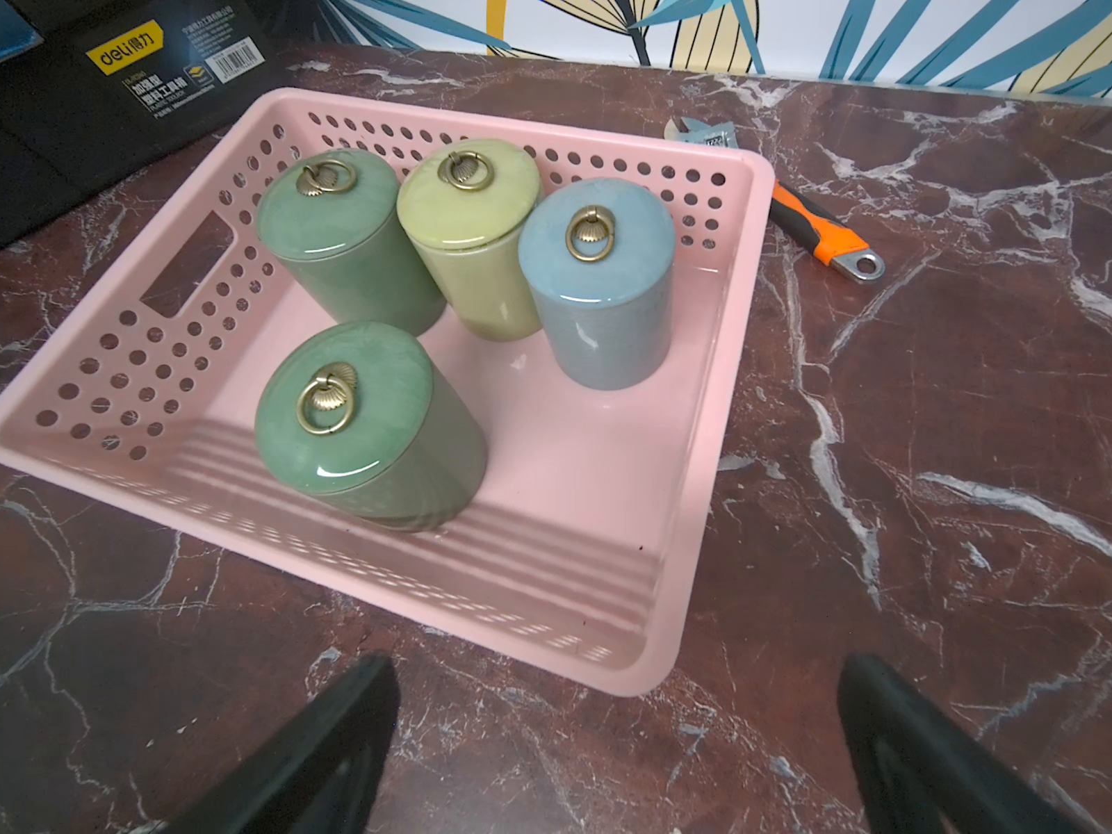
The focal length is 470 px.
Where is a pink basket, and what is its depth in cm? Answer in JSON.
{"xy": [725, 362], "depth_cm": 20.6}
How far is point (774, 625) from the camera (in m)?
0.238
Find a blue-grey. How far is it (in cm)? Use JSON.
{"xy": [599, 282], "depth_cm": 22.0}
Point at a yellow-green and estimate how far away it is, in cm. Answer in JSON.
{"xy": [472, 224], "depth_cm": 24.1}
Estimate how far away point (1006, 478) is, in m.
0.259
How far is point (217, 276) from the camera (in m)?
0.304
